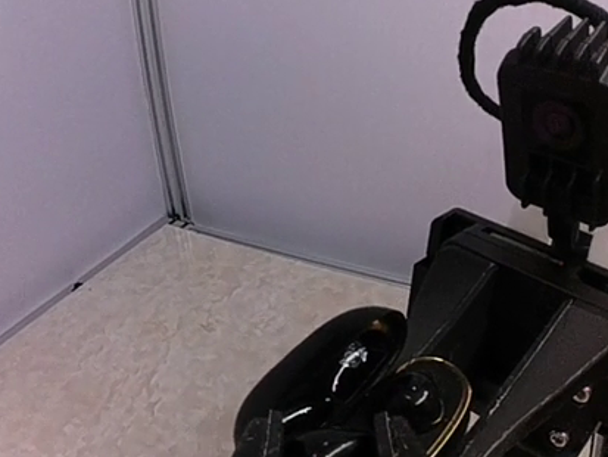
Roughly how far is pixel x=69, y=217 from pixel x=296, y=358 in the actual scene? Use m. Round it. 0.72 m
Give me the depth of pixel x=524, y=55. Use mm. It's roughly 114 mm from the lens.
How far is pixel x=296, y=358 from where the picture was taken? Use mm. Roughly 120 mm.
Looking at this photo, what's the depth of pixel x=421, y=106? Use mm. Maybe 635 mm.
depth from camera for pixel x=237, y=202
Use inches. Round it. 34 in from the camera.
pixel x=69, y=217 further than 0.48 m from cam yes
